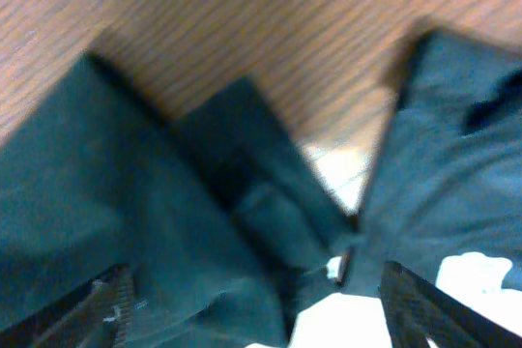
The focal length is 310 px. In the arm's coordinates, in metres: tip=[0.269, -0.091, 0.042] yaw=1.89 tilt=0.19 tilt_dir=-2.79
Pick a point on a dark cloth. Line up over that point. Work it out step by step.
Dark cloth: at (466, 191)
Going straight down, the gripper lands at: (255, 219)
Error right in the picture ≈ 0.096 m
Error up in the picture ≈ 0.016 m
Picture right, in the arm's axes = (cos(yaw), sin(yaw)) = (cos(1.89), sin(1.89)) = (-0.314, 0.949)
Picture up, in the arm's axes = (-sin(yaw), cos(yaw)) = (-0.949, -0.314)
Move = error right × picture right + error up × picture up = 0.096 × (-0.314, 0.949) + 0.016 × (-0.949, -0.314) = (-0.045, 0.086) m
Target = tip + move = (0.269, -0.091) + (-0.045, 0.086) = (0.224, -0.005) m
Distance to move = √((-0.045)² + 0.086²) = 0.097 m
Already lined up (within 0.02 m)? 0.097 ≥ 0.02, so no
